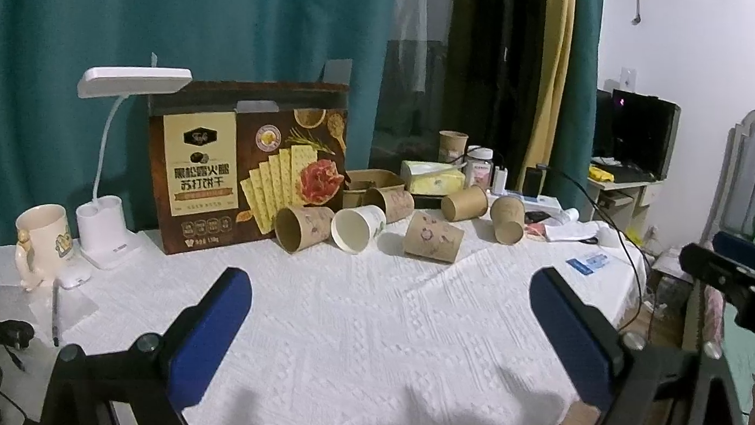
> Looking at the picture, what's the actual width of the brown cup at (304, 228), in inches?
2.6
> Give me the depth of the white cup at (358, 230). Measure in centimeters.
52.9
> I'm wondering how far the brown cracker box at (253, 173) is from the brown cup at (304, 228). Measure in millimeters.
119
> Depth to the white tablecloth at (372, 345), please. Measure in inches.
13.3
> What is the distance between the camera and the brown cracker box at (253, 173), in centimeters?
49.0
